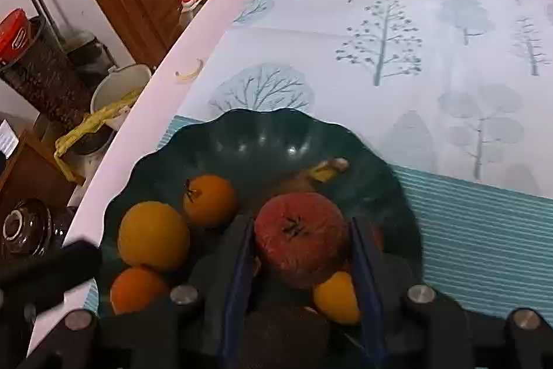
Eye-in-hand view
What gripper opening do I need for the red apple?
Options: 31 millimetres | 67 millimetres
31 millimetres
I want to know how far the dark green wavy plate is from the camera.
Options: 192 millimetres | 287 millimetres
287 millimetres
